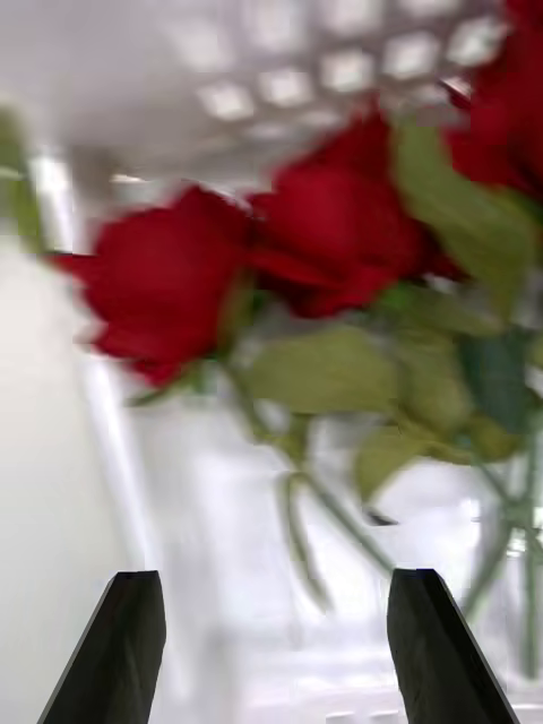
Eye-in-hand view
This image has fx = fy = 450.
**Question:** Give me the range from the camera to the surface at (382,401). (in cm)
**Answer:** Maybe 19.1 cm.

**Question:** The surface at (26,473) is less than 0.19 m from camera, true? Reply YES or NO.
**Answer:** NO

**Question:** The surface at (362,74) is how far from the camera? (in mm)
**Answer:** The surface at (362,74) sits about 169 mm away.

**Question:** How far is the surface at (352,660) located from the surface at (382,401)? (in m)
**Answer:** My estimate is 0.173 m.

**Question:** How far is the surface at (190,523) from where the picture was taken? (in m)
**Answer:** The depth is 0.251 m.

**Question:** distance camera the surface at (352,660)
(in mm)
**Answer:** About 259 mm from the camera.

